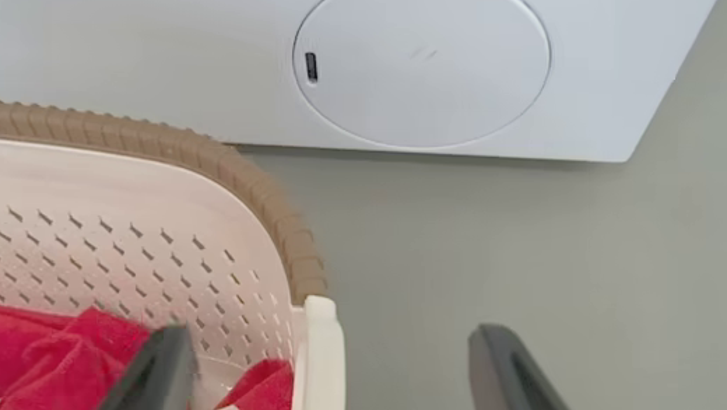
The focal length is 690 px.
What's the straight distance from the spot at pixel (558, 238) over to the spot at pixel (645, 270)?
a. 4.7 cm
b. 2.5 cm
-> a
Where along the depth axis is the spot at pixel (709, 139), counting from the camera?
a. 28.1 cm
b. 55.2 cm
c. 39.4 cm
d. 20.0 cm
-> c
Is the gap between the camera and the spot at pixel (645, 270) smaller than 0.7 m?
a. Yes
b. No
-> a
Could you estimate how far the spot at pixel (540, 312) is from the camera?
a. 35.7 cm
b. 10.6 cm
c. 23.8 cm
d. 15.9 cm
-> a
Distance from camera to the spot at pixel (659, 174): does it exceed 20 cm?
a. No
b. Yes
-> b
